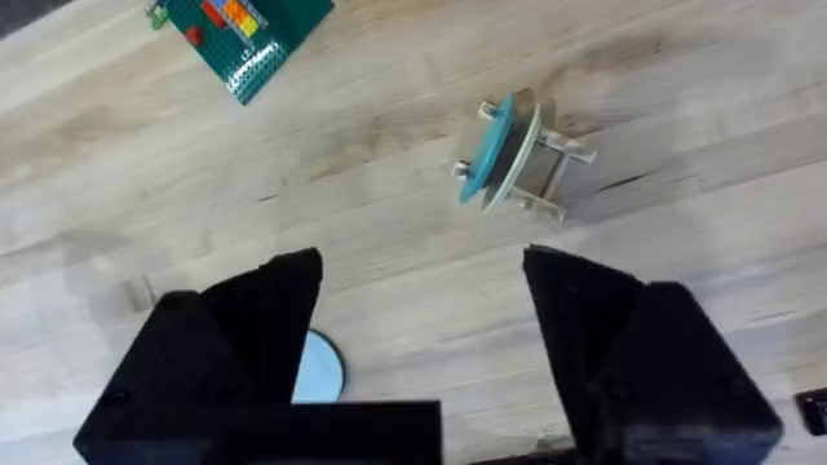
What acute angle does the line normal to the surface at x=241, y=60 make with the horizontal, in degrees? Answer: 88°
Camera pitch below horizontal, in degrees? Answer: 73°
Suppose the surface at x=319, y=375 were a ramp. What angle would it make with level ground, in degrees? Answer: 5°
